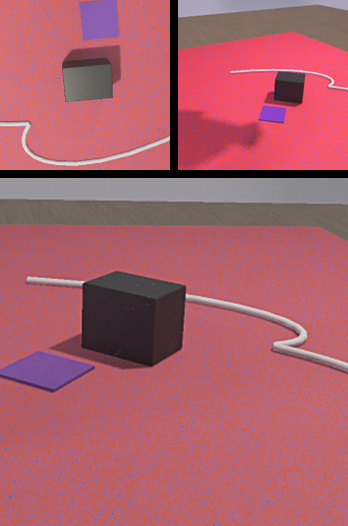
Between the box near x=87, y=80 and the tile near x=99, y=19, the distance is 3.7 inches.
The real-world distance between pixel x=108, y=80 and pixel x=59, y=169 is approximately 7.4 inches.
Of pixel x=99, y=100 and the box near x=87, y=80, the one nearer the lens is the box near x=87, y=80.
